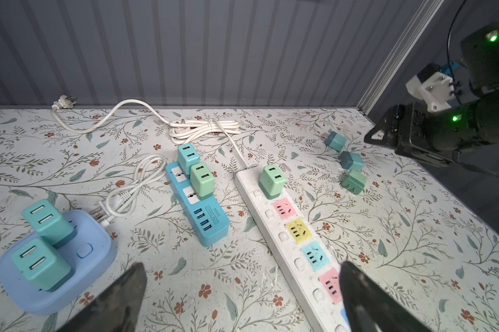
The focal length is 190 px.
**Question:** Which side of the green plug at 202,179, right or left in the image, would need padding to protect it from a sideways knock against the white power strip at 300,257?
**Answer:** Right.

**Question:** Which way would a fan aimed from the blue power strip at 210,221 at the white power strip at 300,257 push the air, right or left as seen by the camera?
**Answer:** Right.

